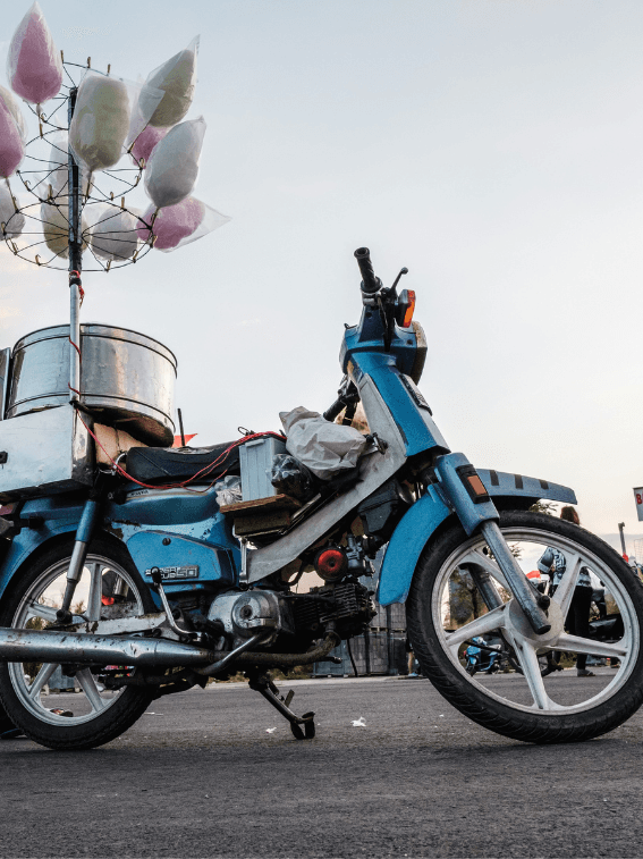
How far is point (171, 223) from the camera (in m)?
5.023
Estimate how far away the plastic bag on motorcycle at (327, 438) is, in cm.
347.5
